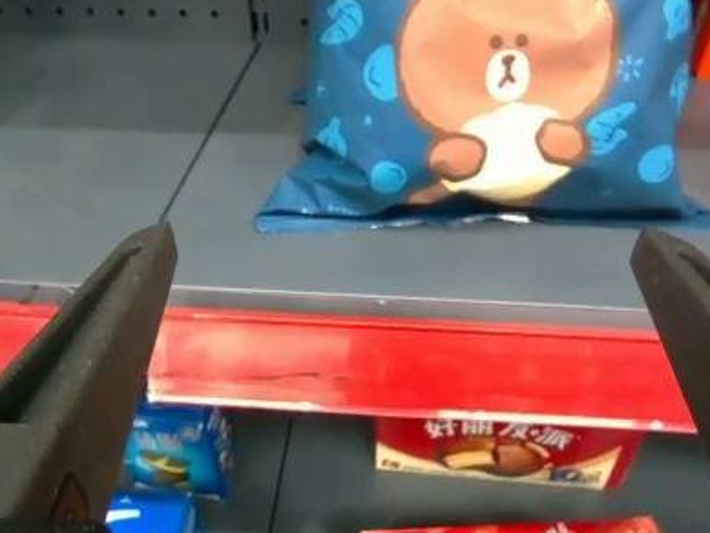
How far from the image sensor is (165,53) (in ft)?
1.500

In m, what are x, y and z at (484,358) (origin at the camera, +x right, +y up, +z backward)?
(0.052, -0.037, -0.237)

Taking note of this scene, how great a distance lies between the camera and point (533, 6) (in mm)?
226

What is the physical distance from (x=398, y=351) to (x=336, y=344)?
0.025m

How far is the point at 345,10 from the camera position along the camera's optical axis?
23.8cm

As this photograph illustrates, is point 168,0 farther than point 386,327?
Yes

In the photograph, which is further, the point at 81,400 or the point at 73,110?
the point at 73,110

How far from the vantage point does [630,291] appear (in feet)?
0.799

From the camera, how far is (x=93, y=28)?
1.616ft

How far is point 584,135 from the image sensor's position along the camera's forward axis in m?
0.240

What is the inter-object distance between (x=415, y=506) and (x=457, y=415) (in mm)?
430

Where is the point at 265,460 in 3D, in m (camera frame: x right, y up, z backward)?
(-0.099, -0.217, -0.669)

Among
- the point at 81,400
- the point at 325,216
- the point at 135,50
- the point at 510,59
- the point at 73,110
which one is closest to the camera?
the point at 81,400

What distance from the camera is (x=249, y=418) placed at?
0.702 m

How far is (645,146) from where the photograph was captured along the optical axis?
9.64 inches

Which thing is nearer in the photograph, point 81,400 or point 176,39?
point 81,400

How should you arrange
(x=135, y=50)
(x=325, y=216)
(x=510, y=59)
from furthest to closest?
(x=135, y=50)
(x=325, y=216)
(x=510, y=59)

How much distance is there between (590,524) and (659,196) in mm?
347

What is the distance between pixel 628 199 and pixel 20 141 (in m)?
0.332

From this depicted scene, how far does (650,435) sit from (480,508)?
0.738ft

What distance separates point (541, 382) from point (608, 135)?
10.4cm

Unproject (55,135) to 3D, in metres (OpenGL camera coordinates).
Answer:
(-0.177, 0.077, -0.354)

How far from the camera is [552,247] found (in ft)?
0.878
